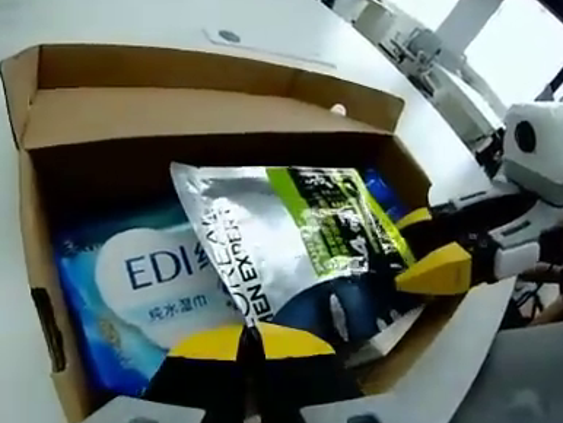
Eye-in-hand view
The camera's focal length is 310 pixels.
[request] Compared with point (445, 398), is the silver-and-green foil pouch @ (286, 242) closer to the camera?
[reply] yep
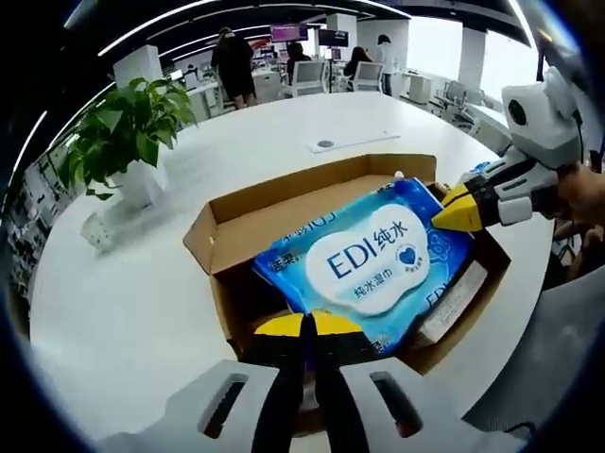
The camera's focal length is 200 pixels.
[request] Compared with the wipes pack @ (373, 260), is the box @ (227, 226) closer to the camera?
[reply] nope
